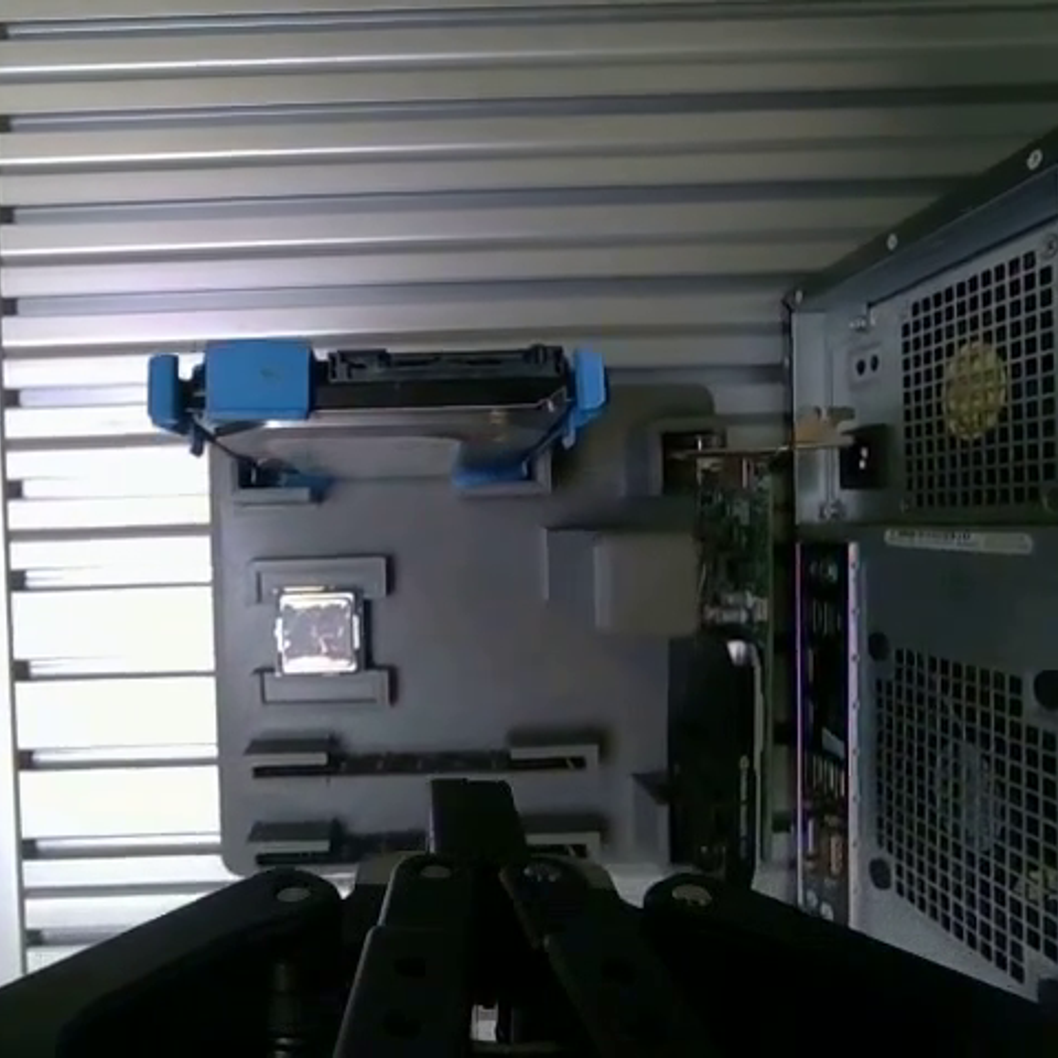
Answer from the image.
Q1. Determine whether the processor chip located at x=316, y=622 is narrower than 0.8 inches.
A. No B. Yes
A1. A

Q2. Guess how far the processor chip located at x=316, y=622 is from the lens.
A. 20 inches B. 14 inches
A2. B

